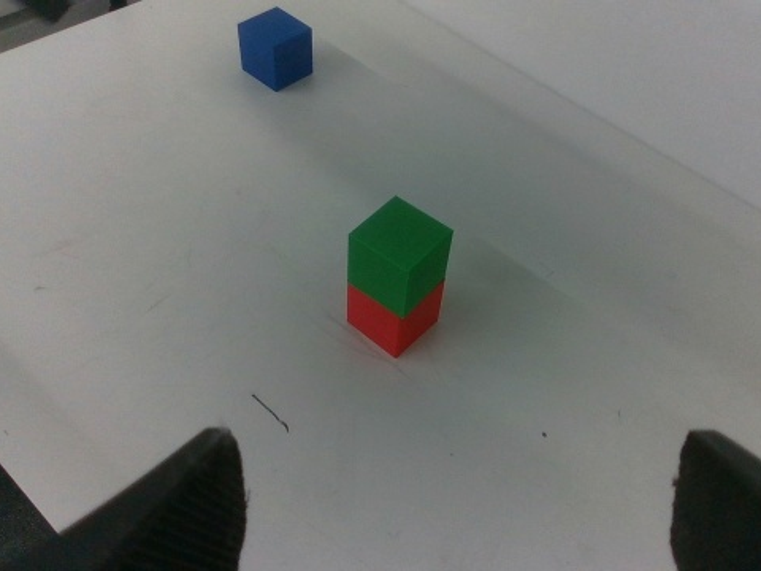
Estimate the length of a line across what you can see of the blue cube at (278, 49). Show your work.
Physical size ~ 6.8 cm
Opposite edges: (240, 49), (311, 49)
Apparent size = 311 - 240 = 71 px
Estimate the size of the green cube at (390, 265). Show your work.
Physical size ~ 6.6 cm
Opposite edges: (370, 295), (424, 215)
Apparent size = sqrt((424 - 370)**2 + (295 - 215)**2) = 97 px
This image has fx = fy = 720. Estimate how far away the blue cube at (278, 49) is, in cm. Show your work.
Depth = focal length * physical size / apparent size = 720 * 6.8 / 71 = 69.0 cm
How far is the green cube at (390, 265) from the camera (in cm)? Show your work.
Depth = focal length * physical size / apparent size = 720 * 6.6 / 97 = 49.0 cm
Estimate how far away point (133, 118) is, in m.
0.65
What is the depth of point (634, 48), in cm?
68.9
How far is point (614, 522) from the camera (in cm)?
47.1
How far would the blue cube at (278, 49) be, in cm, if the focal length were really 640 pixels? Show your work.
Depth = focal length * physical size / apparent size = 640 * 6.8 / 71 = 61.3 cm
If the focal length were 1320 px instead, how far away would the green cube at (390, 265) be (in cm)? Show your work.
Depth = focal length * physical size / apparent size = 1320 * 6.6 / 97 = 89.8 cm
